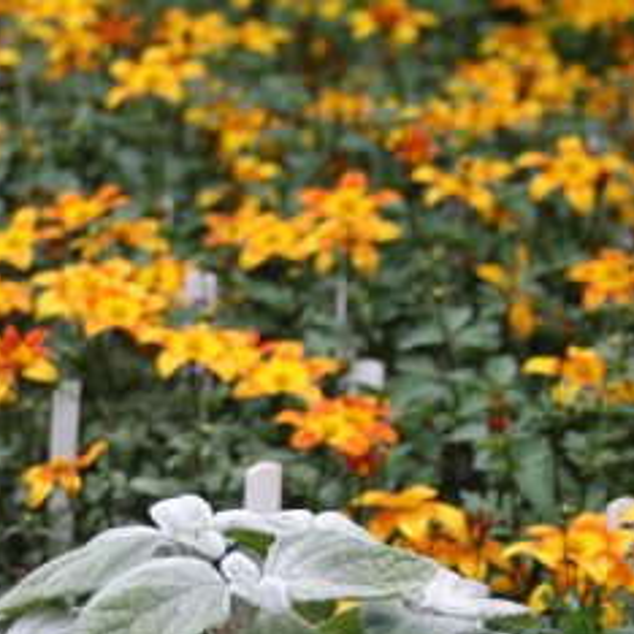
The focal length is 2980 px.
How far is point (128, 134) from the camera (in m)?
1.737
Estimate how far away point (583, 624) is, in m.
1.125
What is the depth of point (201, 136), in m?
1.764
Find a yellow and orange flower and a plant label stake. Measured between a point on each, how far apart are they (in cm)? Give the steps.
Yellow and orange flower: at (6, 361), depth ≈ 131.8 cm
Plant label stake: at (63, 451), depth ≈ 134.7 cm
Gap in the image plane ≈ 4.6 cm
Depth gap = 134.7 - 131.8 = 2.9 cm
Total distance = sqrt(gap in the image plane^2 + depth gap^2) = sqrt(4.6^2 + 2.9^2) = 5.4 cm
